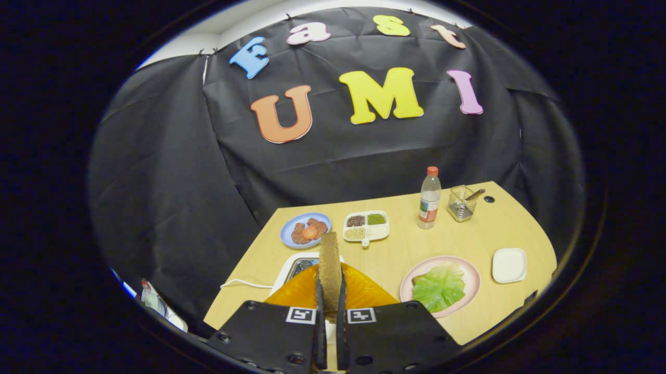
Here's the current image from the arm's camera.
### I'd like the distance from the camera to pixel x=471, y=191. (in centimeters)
46.1 centimeters

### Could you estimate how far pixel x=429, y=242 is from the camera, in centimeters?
44.9 centimeters

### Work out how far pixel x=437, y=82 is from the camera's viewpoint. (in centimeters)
54.7 centimeters

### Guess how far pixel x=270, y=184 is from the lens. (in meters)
0.887 meters

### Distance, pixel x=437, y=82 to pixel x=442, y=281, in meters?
0.945 meters

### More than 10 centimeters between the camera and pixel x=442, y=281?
Yes

